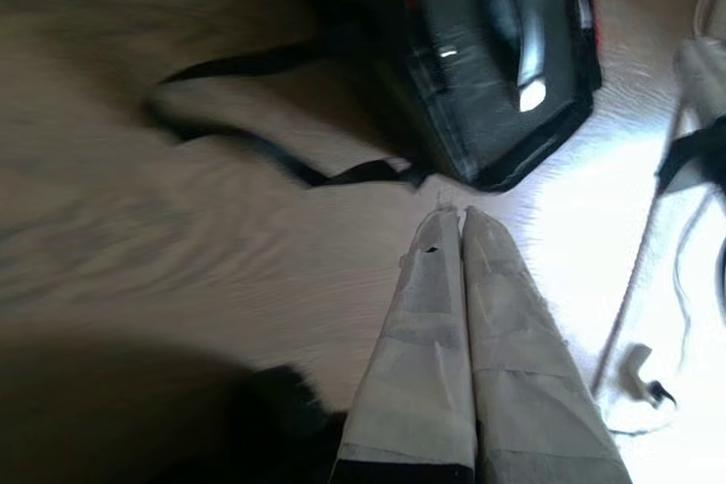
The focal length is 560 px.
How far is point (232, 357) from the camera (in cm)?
62.4
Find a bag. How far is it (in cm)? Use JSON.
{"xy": [457, 12], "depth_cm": 46.5}
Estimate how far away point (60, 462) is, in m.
0.546
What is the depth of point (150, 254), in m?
0.532
